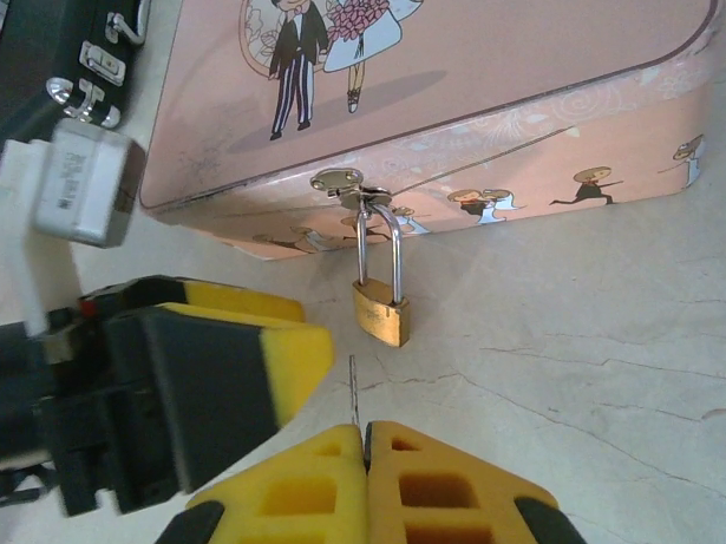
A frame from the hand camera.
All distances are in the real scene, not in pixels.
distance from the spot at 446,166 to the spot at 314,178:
2.0 inches
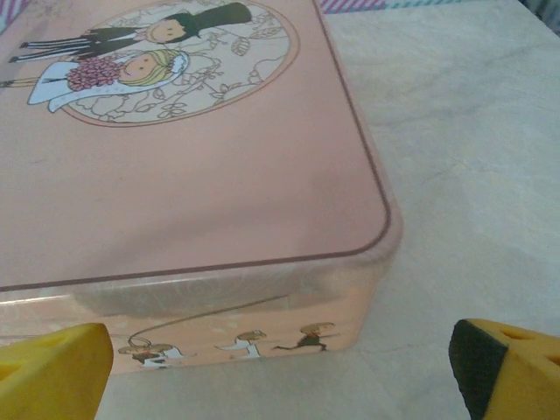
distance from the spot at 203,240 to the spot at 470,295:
5.5 inches
